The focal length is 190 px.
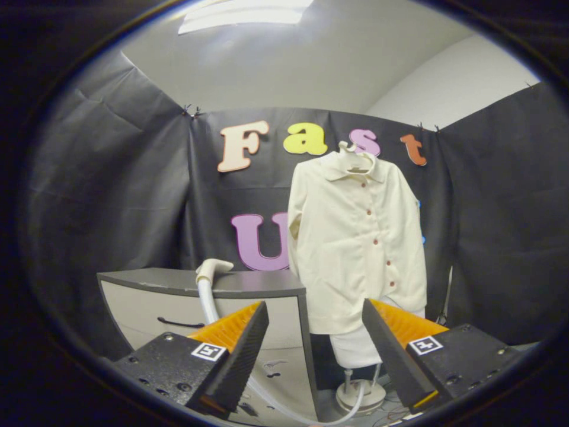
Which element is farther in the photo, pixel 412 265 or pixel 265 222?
pixel 265 222

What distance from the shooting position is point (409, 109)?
1451mm

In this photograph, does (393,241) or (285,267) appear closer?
(393,241)

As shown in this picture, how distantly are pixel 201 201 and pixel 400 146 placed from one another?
1245 millimetres

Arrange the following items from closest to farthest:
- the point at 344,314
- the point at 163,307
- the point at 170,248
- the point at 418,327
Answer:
1. the point at 418,327
2. the point at 163,307
3. the point at 344,314
4. the point at 170,248

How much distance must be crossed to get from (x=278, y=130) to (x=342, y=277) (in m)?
0.93

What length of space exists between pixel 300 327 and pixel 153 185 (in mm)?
861

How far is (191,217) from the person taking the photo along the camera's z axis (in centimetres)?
83.9

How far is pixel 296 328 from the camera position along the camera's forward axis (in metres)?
0.32

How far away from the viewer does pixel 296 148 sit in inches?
38.56

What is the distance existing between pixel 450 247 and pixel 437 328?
132.2 centimetres

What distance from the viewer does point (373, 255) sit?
1.565 feet

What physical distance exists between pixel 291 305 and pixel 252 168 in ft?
2.58

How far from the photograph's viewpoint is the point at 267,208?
3.012 feet

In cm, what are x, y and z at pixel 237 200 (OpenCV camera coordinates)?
(-22.8, -7.4, 91.4)

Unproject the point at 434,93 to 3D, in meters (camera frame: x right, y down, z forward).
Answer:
(1.333, -1.370, 1.055)

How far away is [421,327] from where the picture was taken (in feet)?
0.23

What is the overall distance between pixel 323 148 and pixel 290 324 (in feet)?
3.15

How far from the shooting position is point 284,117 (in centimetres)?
102.2

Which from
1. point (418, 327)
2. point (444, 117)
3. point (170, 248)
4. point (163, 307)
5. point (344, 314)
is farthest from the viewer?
point (444, 117)

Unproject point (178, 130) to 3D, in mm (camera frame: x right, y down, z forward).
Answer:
(-632, -541, 902)

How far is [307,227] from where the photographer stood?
1.685 feet

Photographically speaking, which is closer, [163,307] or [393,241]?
[163,307]
